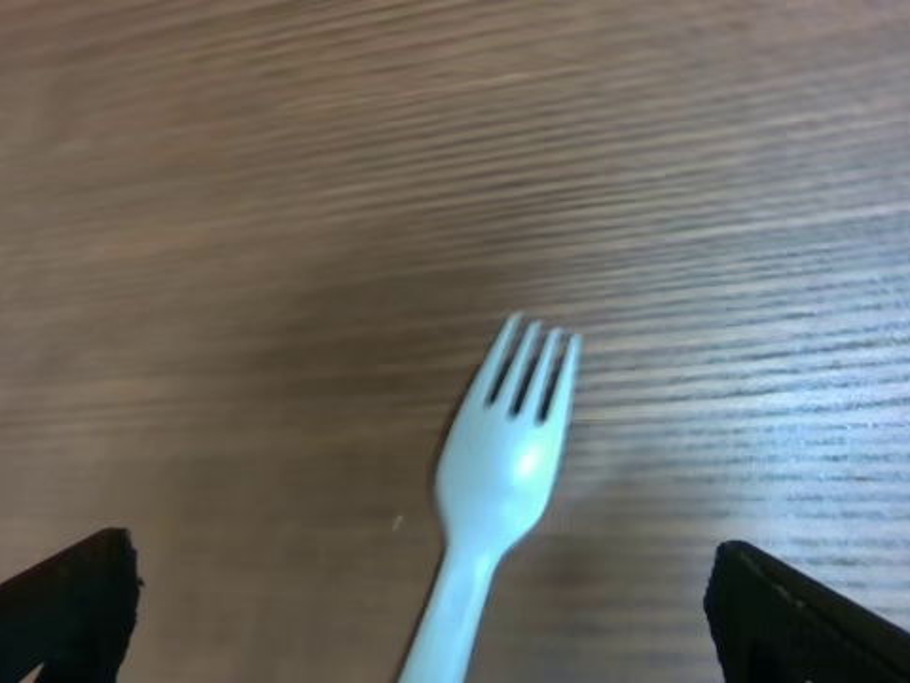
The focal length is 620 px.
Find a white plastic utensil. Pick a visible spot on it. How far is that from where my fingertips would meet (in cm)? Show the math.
Where the fingertips would meet: pixel (418, 561), depth ≈ 9.5 cm
White plastic utensil: pixel (495, 477), depth ≈ 15.0 cm
Forward = object depth − fingertip depth = 15.0 − 9.5 = 5.5 cm
Right of the fingertips ≈ 1.8 cm
Down from the fingertips ≈ -0.1 cm
Straight-line distance = √(forward² + right² + down²) = √(5.5² + 1.8² + (-0.1)²) = 5.8 cm
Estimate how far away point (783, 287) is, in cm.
14.6
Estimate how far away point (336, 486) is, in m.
0.166
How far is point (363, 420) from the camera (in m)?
0.166
